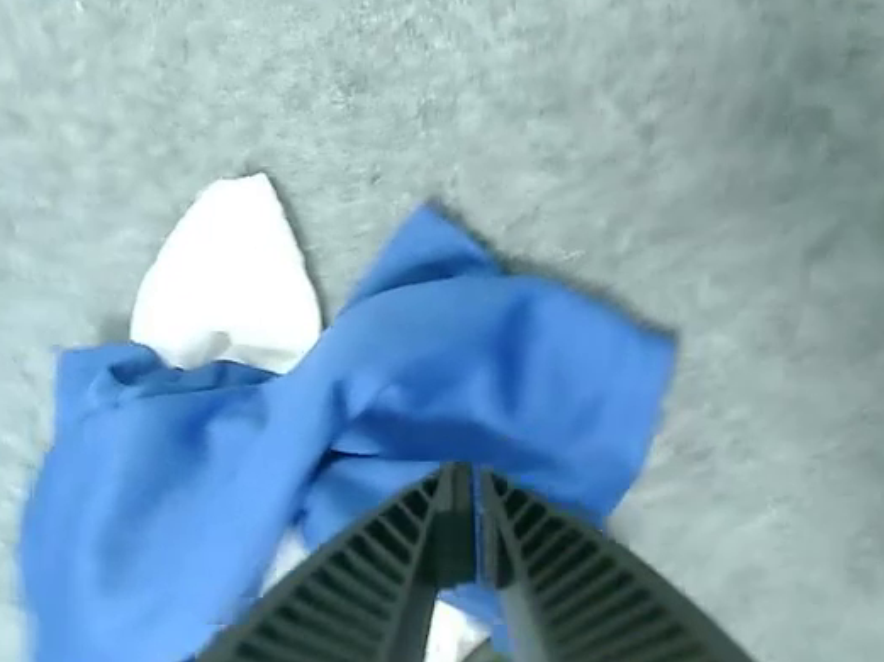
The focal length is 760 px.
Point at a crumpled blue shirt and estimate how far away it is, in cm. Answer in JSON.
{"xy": [472, 377], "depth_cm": 25.4}
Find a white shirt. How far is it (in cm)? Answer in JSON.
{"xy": [228, 274], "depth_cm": 28.7}
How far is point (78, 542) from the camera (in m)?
0.238
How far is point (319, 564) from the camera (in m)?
0.103
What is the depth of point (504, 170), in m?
0.282
